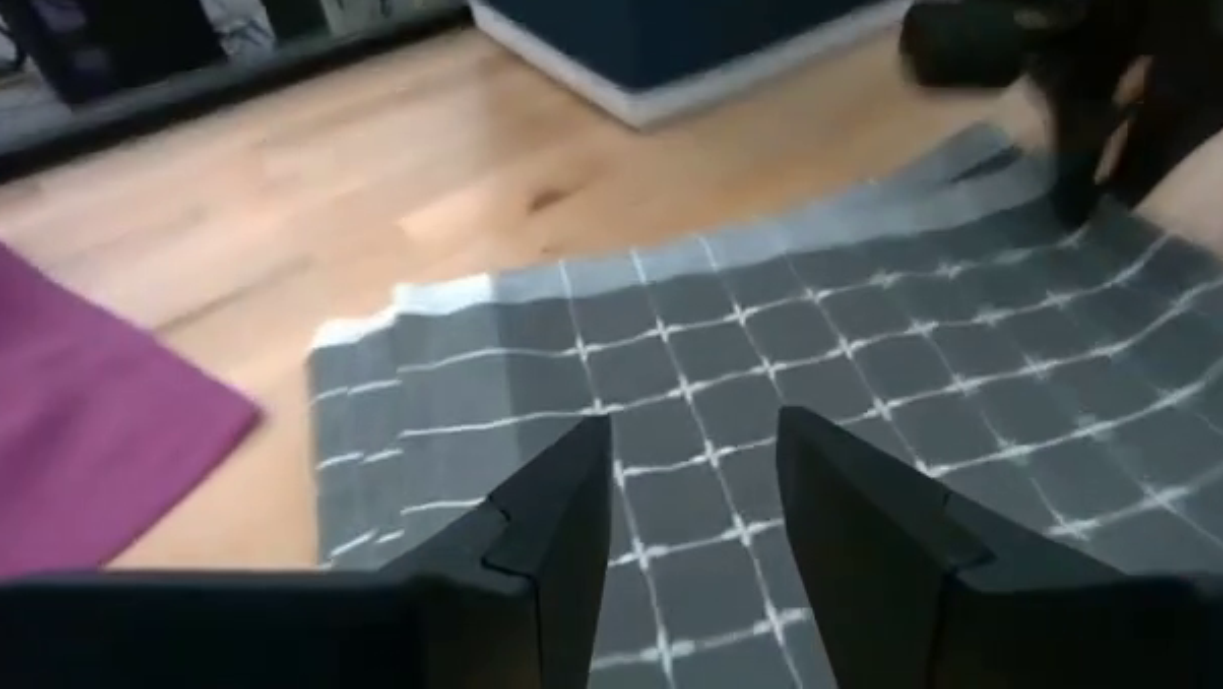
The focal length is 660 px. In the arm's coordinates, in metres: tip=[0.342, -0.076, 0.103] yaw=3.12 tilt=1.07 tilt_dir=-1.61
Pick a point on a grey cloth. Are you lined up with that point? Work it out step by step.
Grey cloth: pixel (1041, 354)
Spot straight below the gripper: (656, 653)
Gap right in the picture ≈ 0.166 m
Gap up in the picture ≈ 0.116 m
Picture right, in the arm's axes = (cos(yaw), sin(yaw)) = (cos(3.12), sin(3.12)) = (-1.000, 0.022)
Picture up, in the arm's axes = (-sin(yaw), cos(yaw)) = (-0.022, -1.000)
Move = gap right × picture right + gap up × picture up = 0.166 × (-1.000, 0.022) + 0.116 × (-0.022, -1.000) = (-0.169, -0.112) m
Target = tip + move = (0.342, -0.076) + (-0.169, -0.112) = (0.173, -0.188) m
Distance to move = √((-0.169)² + (-0.112)²) = 0.203 m
Lined up (within 0.02 m)? 0.203 ≥ 0.02, so no
